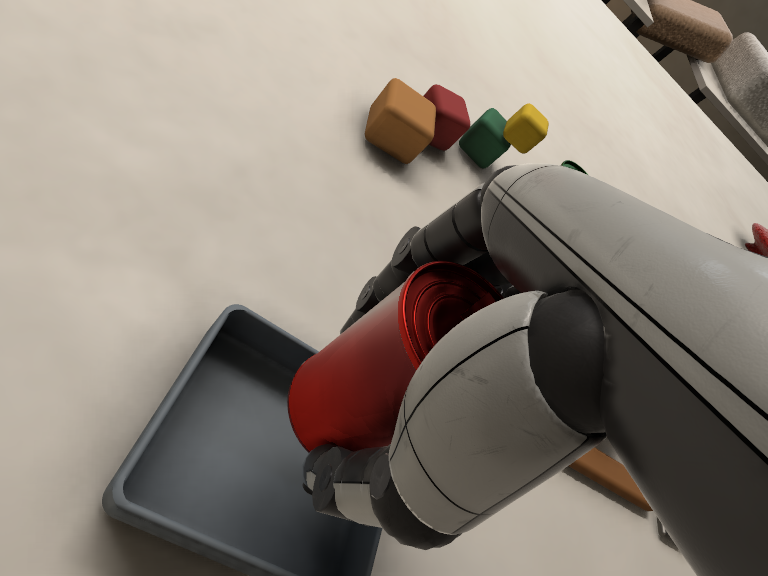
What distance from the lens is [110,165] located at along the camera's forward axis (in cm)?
31.9

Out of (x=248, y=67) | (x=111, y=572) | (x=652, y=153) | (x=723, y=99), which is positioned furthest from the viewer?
(x=723, y=99)

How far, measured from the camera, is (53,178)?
0.962 feet

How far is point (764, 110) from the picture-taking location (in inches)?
120.09

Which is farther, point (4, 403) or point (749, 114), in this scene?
point (749, 114)

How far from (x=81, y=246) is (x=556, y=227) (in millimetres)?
280

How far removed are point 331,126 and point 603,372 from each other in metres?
0.429

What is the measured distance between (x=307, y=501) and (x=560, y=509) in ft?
0.808

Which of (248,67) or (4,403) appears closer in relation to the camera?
(4,403)

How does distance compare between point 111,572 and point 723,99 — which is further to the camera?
point 723,99

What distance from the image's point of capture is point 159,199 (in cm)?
32.8

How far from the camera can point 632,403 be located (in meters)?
0.084

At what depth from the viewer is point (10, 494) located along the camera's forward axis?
219mm

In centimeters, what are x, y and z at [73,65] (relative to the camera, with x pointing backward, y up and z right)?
(-33.6, 15.8, -22.0)

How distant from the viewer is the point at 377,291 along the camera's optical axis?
9.30 inches

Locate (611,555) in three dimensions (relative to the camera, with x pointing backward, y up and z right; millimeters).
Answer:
(-427, -241, 205)

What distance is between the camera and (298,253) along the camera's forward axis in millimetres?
376

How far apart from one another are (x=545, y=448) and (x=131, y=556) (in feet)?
0.750

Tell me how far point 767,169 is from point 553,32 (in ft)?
22.382

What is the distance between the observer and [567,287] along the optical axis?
0.110 m

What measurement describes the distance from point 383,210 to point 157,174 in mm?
202

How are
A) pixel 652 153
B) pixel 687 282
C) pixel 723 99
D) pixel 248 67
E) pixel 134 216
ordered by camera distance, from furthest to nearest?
pixel 723 99 > pixel 652 153 > pixel 248 67 > pixel 134 216 > pixel 687 282

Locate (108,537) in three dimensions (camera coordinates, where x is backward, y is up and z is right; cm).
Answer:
(-23.2, -12.2, -13.5)
